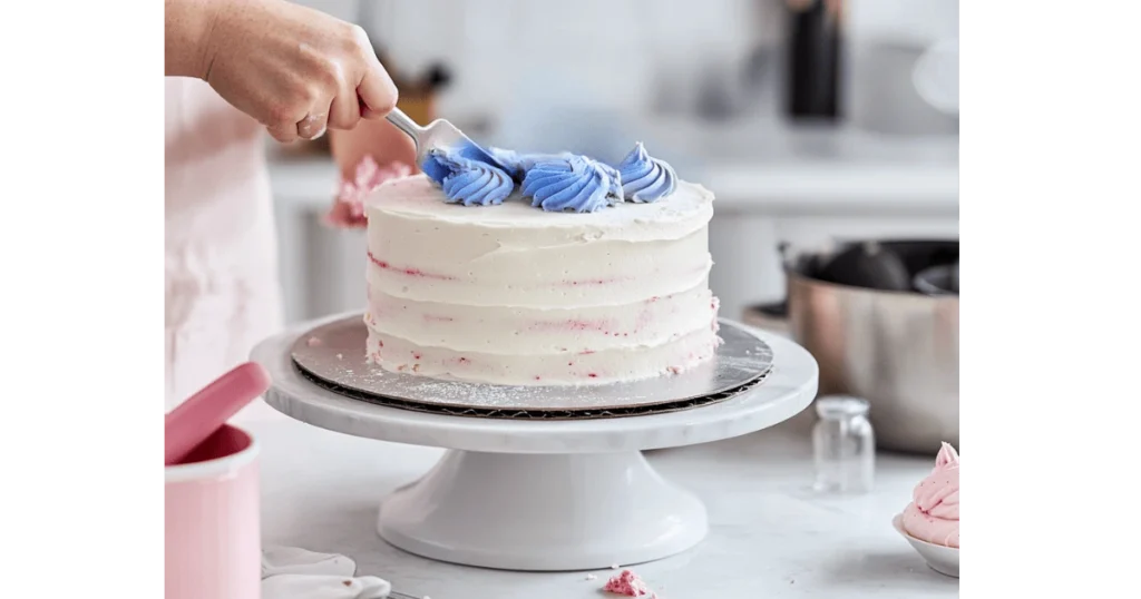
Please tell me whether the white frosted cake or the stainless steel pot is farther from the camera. The stainless steel pot.
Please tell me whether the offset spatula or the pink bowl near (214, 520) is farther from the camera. The offset spatula.
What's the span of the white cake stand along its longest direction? 11.6 in.
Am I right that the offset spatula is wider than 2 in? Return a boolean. False
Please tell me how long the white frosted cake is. 7.4 in.
